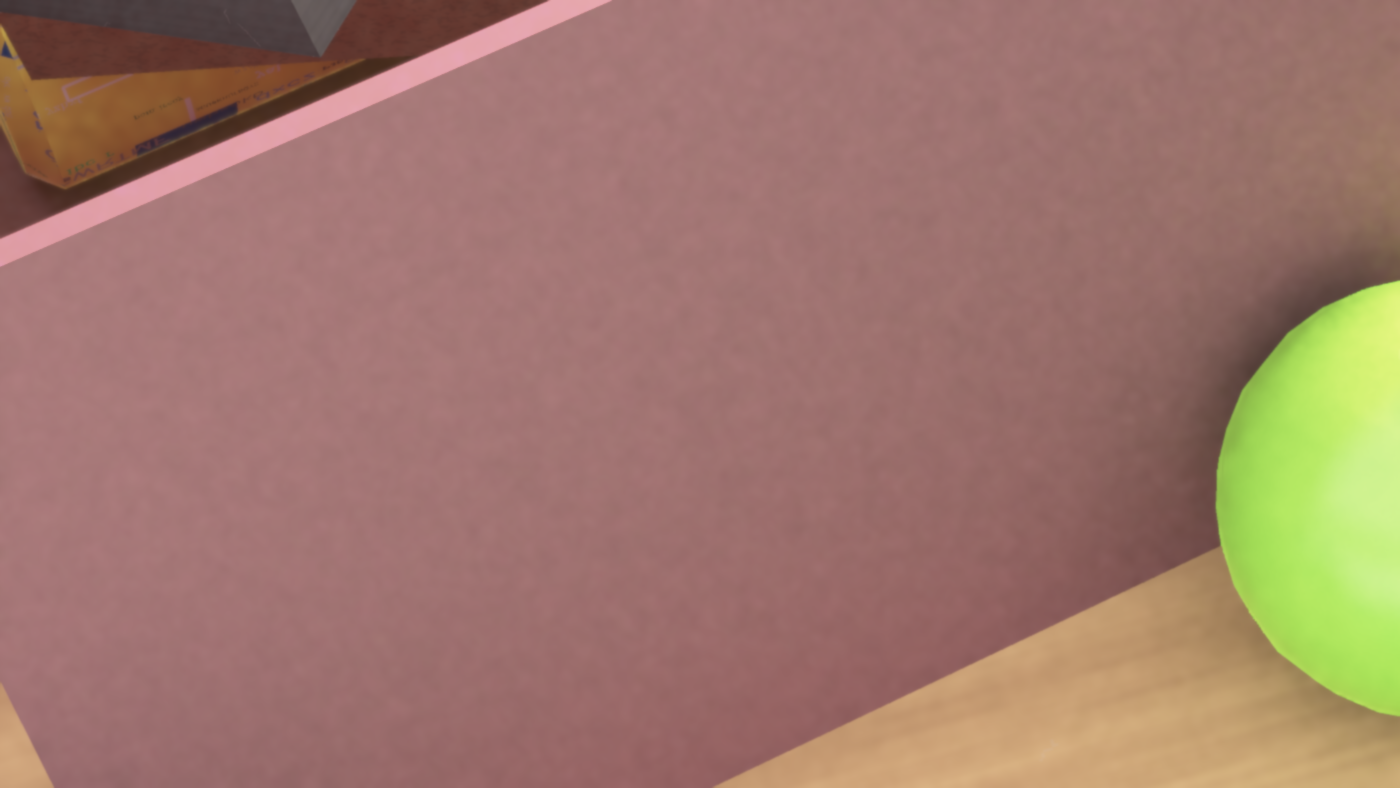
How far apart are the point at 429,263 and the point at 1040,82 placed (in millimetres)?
101

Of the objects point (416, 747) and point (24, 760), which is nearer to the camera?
point (416, 747)

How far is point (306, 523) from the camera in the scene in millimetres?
570

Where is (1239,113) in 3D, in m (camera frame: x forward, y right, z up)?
(0.598, 0.087, 0.045)

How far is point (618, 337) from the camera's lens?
0.57 meters

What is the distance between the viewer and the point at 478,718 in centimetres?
61.3

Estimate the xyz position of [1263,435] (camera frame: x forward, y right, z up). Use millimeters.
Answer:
(602, 91, -7)

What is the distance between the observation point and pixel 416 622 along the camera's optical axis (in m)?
0.59

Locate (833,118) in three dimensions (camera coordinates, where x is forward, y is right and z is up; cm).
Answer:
(56.3, 2.0, 4.2)

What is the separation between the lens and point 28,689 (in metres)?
0.57

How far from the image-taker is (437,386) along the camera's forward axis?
1.849 ft

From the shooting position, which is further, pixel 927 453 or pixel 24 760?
pixel 24 760

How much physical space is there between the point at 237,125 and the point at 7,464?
263mm

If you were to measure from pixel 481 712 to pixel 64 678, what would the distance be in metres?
0.07

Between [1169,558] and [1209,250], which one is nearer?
[1209,250]

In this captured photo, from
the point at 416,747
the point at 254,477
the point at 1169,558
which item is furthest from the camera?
the point at 1169,558

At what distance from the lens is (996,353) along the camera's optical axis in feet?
2.00

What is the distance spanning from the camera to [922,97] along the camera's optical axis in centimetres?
56.8

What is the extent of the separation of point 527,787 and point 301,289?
12.3 cm

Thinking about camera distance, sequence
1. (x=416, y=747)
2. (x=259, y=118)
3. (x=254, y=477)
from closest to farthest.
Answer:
(x=254, y=477) → (x=416, y=747) → (x=259, y=118)

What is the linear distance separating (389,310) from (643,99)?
49 mm

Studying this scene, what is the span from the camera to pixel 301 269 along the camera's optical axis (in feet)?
1.77
